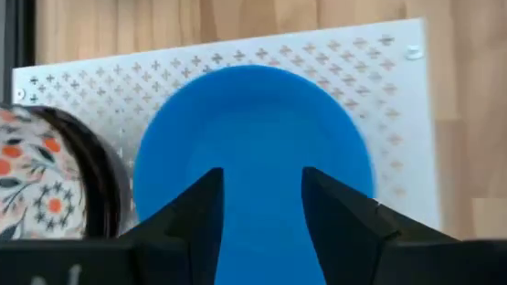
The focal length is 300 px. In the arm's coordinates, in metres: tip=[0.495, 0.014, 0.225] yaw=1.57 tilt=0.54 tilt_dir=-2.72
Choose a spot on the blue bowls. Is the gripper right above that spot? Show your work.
Blue bowls: pixel (254, 162)
Going straight down, the gripper lands at: (282, 179)
Offset right in the image: about -0.016 m
Offset up in the image: about 0.010 m
Image right, in the arm's axes = (cos(yaw), sin(yaw)) = (cos(1.57), sin(1.57)) = (0.001, 1.000)
Image up, in the arm's axes = (-sin(yaw), cos(yaw)) = (-1.000, 0.001)
Move = offset right * image right + offset up * image up = -0.016 * (0.001, 1.000) + 0.010 * (-1.000, 0.001) = (-0.010, -0.016) m
Goal = tip + move = (0.495, 0.014) + (-0.010, -0.016) = (0.485, -0.002) m
Distance to move = sqrt((-0.010)^2 + (-0.016)^2) = 0.019 m
Lined up (within 0.02 m)? 0.019 < 0.02, so yes
